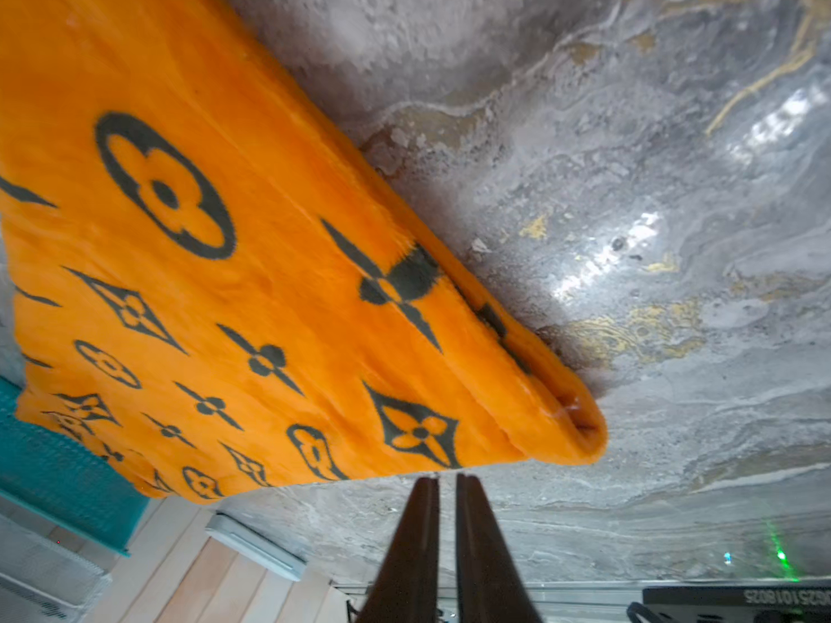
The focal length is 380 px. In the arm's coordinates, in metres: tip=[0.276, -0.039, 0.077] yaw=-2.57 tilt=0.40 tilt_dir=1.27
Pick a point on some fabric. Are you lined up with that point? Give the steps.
Fabric: pixel (260, 335)
Where the gripper would land: (503, 343)
Gap right in the image ≈ -0.126 m
Gap up in the image ≈ -0.048 m (as if seen from straight overhead; perspective puts the point's pixel above the landing spot)
Image right, in the arm's axes = (cos(yaw), sin(yaw)) = (cos(-2.57), sin(-2.57)) = (-0.841, -0.541)
Image up, in the arm's axes = (-sin(yaw), cos(yaw)) = (0.541, -0.841)
Move = gap right · image right + gap up · image up = -0.126 · (-0.841, -0.541) + (-0.048) · (0.541, -0.841) = (0.080, 0.109) m
Target = tip + move = (0.276, -0.039) + (0.080, 0.109) = (0.356, 0.070) m
Length of the move = √(0.080² + 0.109²) = 0.135 m
Lined up (within 0.02 m)? 0.135 ≥ 0.02, so no
